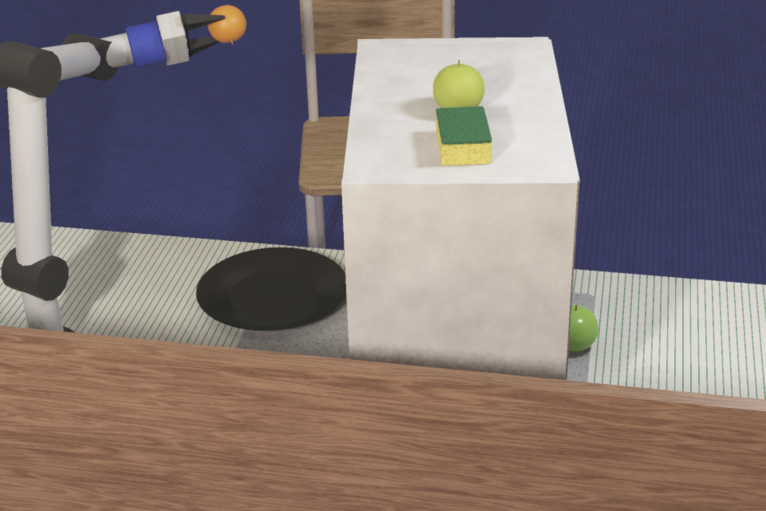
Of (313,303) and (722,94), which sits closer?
(313,303)

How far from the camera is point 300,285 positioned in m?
2.269

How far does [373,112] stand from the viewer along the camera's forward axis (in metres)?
1.861

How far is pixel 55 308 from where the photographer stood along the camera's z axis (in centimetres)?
205.3

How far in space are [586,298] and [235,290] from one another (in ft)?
1.952

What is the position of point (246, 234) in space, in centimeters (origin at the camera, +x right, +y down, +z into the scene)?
(-42.8, -6.6, 413.5)

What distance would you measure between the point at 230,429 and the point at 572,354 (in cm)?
76.3

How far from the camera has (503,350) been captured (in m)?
1.815

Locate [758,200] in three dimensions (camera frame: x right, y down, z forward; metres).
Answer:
(1.206, -0.178, 4.243)

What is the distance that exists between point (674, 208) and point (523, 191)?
2.636 m

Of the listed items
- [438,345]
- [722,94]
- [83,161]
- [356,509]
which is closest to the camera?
[356,509]

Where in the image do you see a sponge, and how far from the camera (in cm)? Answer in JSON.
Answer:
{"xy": [463, 136], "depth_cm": 171.2}

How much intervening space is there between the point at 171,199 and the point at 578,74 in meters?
1.714

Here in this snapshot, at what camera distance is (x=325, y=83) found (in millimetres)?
5082

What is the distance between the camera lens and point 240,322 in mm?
2160

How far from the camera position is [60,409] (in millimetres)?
1527

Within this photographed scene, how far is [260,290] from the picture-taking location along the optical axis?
88.95 inches

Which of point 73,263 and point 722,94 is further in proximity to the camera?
point 722,94
